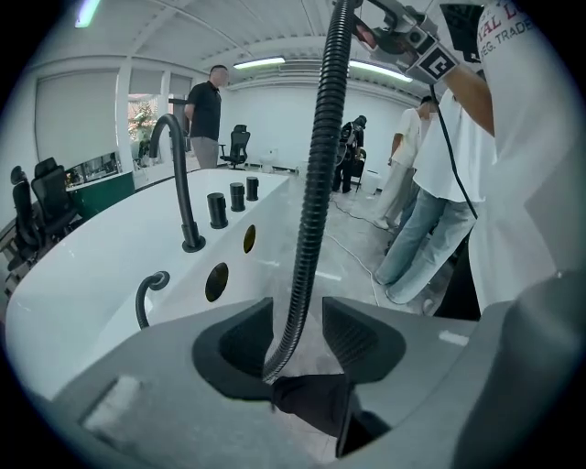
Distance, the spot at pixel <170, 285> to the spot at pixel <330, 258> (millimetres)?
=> 1079mm
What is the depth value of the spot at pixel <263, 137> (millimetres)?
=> 3566mm
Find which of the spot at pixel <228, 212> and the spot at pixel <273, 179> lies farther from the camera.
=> the spot at pixel <273, 179>
